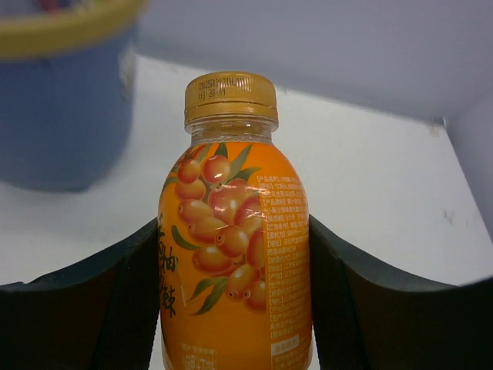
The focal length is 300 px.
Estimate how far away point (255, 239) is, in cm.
10.1
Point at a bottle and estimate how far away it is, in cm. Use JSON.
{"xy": [233, 212], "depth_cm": 10.3}
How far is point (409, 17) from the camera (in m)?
0.539
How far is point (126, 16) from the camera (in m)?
0.228
